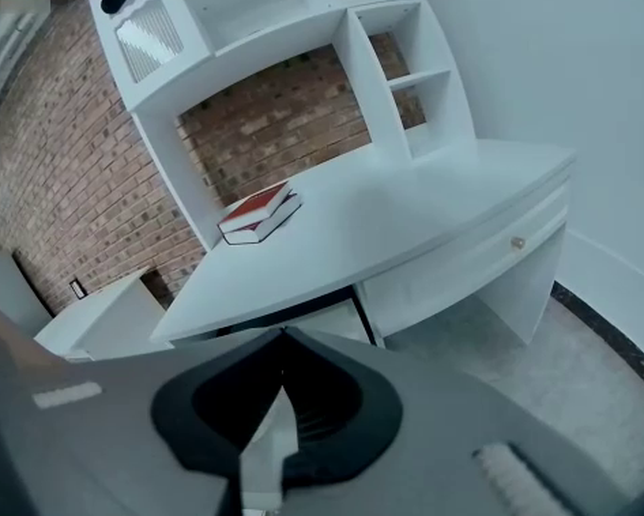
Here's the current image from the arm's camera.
| the white desk at pixel 430,208 distance from lens | 0.351 metres |
| the spot at 176,328 observed depth | 0.311 metres |
| measured depth of the spot at 311,233 | 0.448 metres |
| d(the spot at 176,328, the spot at 350,217) | 0.410 metres |
| the spot at 228,222 z distance from camera | 0.512 metres |
| the spot at 287,60/the spot at 379,315 closer to camera | The spot at 379,315 |
| camera-to-spot at 350,217 distance | 0.445 metres |
| camera range to the spot at 192,172 | 0.614 metres |
